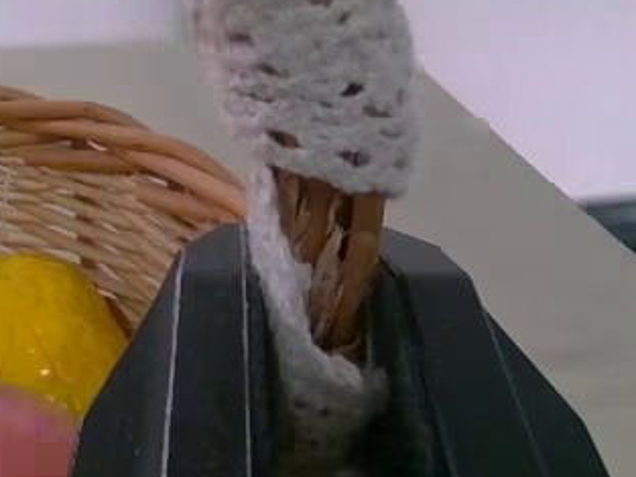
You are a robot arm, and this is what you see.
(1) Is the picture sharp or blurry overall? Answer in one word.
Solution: Blurry
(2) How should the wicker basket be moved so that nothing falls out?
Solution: Lift it slowly and keep it level so the things inside stay put.
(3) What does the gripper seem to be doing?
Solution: It seems to be grasping the handle of a wicker basket, perhaps to lift or move it.
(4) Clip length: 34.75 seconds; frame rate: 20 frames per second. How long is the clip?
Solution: The clip is 34.75 seconds long.
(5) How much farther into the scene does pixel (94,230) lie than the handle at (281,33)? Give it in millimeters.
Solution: ~146 mm.
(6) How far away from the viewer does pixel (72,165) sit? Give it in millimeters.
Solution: ~204 mm.
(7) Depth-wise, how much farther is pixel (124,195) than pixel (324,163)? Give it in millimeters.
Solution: ~139 mm.
